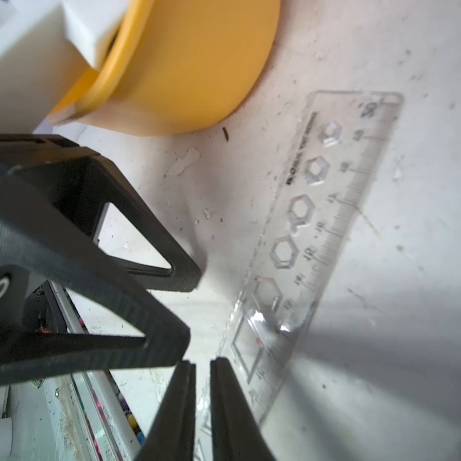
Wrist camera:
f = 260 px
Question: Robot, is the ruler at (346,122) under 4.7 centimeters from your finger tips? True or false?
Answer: false

